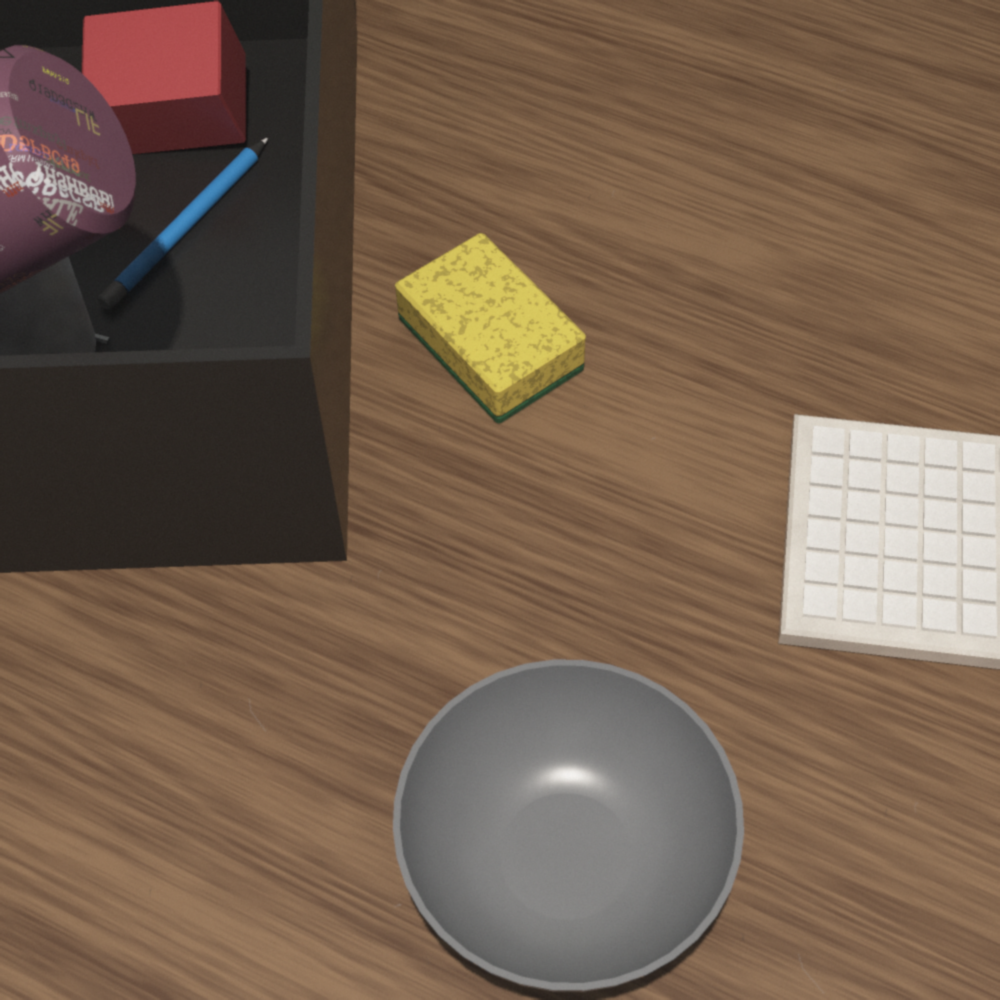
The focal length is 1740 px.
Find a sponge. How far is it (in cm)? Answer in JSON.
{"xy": [490, 327], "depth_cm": 91.5}
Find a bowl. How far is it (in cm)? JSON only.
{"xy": [568, 825], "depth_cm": 79.4}
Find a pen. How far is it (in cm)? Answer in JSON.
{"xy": [180, 226], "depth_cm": 98.1}
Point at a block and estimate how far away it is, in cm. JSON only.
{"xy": [169, 75], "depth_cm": 97.0}
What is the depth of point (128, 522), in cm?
83.9
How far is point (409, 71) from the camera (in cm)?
106.1
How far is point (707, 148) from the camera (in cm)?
102.2
